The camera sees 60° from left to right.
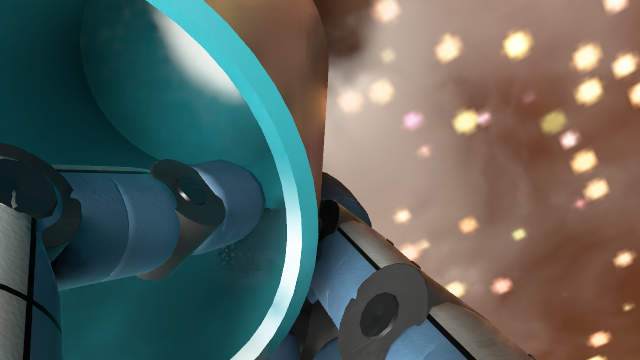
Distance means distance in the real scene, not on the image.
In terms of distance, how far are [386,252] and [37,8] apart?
0.093 metres

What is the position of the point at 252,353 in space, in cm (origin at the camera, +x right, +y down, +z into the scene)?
(-1.0, 2.5, 8.0)

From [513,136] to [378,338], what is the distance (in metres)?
0.160

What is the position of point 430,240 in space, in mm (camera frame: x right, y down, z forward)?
(48, 26, 240)

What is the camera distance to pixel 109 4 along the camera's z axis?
14.5 cm

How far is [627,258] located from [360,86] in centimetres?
14.7

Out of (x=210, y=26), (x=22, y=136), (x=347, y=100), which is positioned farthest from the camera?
(x=347, y=100)

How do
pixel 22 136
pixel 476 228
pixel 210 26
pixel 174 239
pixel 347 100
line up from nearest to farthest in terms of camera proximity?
pixel 210 26, pixel 174 239, pixel 22 136, pixel 347 100, pixel 476 228

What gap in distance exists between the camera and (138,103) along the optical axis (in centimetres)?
15.6

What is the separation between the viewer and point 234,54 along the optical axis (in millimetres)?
61

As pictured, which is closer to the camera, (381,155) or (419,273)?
(419,273)

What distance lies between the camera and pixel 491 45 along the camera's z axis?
0.652ft

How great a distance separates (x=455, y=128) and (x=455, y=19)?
4.2 cm

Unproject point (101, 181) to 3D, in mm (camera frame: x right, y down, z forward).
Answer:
(-33, 0, 82)

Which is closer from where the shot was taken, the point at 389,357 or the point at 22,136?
the point at 389,357

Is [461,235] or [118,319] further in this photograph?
[461,235]

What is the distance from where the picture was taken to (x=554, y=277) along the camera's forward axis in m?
0.251

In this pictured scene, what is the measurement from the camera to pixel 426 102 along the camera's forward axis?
0.685ft

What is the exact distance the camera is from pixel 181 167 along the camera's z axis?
0.103 meters

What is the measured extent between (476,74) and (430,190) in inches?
2.00

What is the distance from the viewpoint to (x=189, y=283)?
0.113m

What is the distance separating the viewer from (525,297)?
256mm

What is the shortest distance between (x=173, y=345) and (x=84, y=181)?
3.4cm
